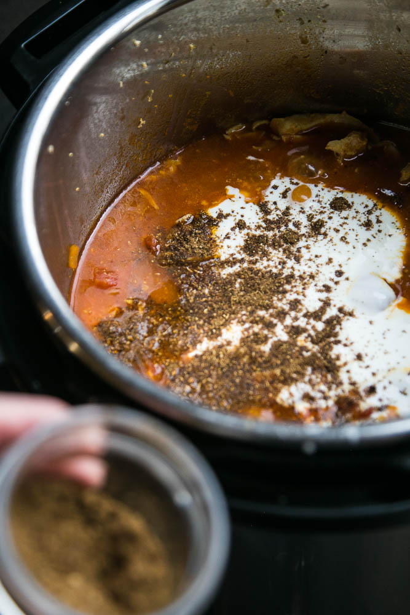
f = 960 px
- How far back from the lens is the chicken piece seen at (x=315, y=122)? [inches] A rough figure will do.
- 21 inches.
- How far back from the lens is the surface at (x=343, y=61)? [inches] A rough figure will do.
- 21 inches.
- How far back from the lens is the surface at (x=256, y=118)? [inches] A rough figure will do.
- 22 inches.
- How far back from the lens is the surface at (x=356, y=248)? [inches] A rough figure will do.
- 19 inches.
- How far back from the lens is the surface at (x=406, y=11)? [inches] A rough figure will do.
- 19 inches.
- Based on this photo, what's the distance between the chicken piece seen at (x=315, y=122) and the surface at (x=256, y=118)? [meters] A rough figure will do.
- 0.03 meters.
